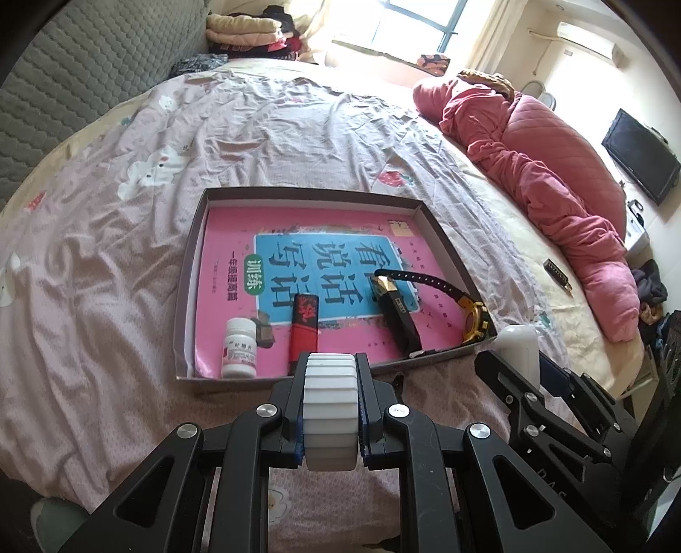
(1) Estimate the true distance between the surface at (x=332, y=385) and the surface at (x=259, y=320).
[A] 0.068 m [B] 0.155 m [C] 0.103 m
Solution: B
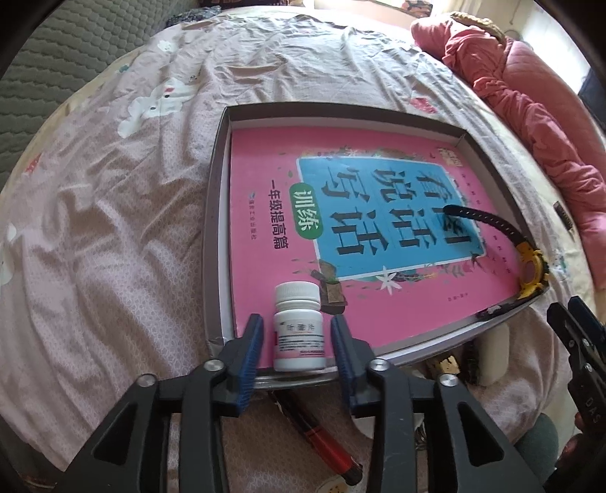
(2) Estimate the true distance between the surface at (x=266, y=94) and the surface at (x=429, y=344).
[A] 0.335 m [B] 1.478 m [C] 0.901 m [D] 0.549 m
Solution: A
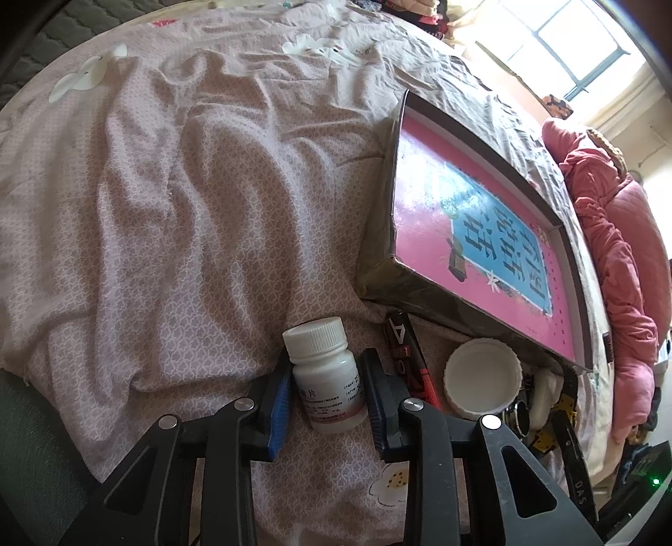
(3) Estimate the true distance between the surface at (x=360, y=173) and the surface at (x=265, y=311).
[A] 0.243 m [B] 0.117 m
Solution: B
